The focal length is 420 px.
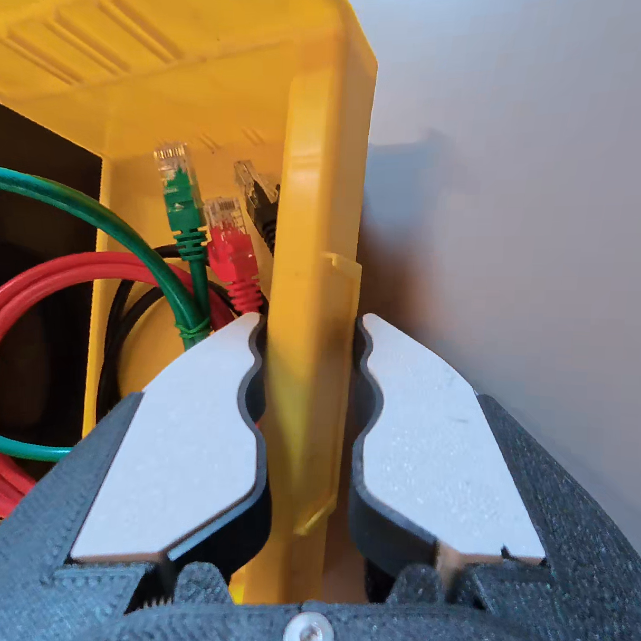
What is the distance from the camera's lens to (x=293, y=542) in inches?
4.54

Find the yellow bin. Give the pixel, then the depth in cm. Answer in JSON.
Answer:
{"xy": [315, 336], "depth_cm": 11.4}

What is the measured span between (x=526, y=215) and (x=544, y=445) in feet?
0.240

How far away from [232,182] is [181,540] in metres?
0.149

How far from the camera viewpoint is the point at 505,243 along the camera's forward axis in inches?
5.58

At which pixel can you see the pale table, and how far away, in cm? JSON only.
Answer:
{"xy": [600, 227], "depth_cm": 13.1}

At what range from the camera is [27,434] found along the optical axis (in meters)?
0.186

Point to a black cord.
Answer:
[129, 281]

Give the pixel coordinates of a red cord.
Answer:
(36, 298)

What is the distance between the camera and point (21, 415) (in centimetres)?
18.4

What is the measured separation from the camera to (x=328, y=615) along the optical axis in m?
0.050

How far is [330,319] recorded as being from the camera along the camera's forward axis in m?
0.120

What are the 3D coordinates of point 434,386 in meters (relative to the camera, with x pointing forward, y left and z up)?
(0.096, -0.026, -0.016)

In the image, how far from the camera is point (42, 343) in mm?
190

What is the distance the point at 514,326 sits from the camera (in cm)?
13.9

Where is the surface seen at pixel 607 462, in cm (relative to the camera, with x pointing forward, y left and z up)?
(12.6, -8.6, -4.3)
